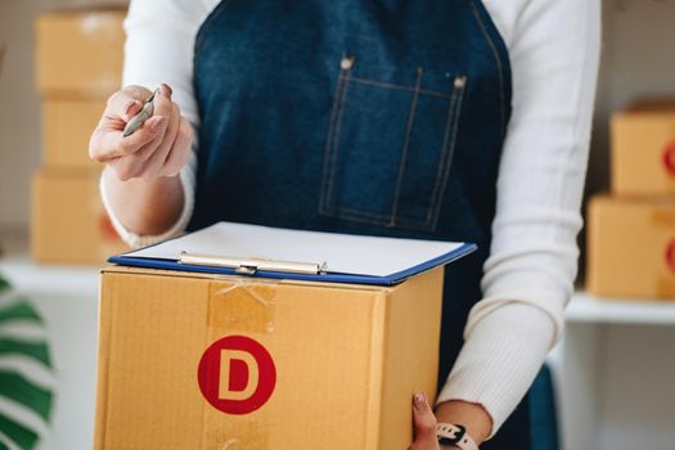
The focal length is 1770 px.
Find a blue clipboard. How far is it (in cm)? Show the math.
Location: (293, 246)
Edges: (108, 259), (473, 251)
Apparent span = sqrt((473 - 108)^2 + (259 - 251)^2) = 365 px
Real span ≈ 28.3 cm
Depth = focal length * real span / apparent span = 1770 * 28.3 / 365 = 137.2 cm
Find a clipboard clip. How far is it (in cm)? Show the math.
Location: (252, 264)
Edges: (179, 259), (327, 269)
Apparent span = sqrt((327 - 179)^2 + (269 - 259)^2) = 148 px
Real span ≈ 11.1 cm
Depth = focal length * real span / apparent span = 1770 * 11.1 / 148 = 132.8 cm
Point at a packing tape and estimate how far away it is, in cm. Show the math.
Location: (242, 306)
Edges: (208, 305), (275, 306)
Apparent span = sqrt((275 - 208)^2 + (306 - 305)^2) = 67 px
Real span ≈ 5.0 cm
Depth = focal length * real span / apparent span = 1770 * 5.0 / 67 = 132.1 cm
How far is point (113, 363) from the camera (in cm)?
133.8
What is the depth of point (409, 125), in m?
1.692
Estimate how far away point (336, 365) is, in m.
1.299
